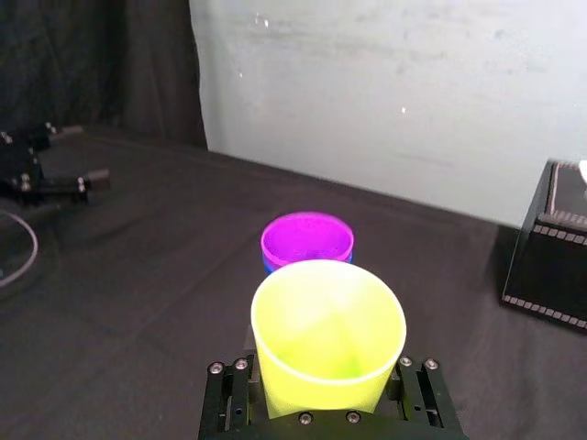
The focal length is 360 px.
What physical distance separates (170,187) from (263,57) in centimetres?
43.9

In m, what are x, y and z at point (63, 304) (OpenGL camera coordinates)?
(-0.213, -0.072, -0.327)

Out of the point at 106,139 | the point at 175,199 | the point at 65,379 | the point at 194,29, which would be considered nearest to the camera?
the point at 65,379

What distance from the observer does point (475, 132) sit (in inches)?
24.96

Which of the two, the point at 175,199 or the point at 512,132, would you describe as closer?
the point at 175,199

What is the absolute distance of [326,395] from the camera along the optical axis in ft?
0.398

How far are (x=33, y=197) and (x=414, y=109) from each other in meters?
0.609

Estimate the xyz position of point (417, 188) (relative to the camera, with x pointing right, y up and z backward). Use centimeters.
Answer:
(24.9, 7.7, -74.4)

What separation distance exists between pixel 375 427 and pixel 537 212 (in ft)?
0.784

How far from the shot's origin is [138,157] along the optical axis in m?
0.621

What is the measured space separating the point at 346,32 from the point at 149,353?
64.6 cm

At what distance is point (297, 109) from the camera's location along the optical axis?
817 millimetres

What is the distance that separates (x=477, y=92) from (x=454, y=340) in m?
0.480

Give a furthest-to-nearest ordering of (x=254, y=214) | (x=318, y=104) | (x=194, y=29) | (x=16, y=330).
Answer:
(x=194, y=29) → (x=318, y=104) → (x=254, y=214) → (x=16, y=330)

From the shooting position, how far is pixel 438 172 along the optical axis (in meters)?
0.705

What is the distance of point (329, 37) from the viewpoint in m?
0.700

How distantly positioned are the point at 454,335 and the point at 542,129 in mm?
460

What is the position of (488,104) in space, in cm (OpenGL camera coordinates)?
(32.2, 20.4, -60.3)

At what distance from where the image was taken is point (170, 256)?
387mm

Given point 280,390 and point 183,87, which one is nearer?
point 280,390

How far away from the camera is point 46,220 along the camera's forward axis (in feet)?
1.471

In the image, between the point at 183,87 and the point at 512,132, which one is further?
the point at 183,87

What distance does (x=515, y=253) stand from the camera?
0.341m
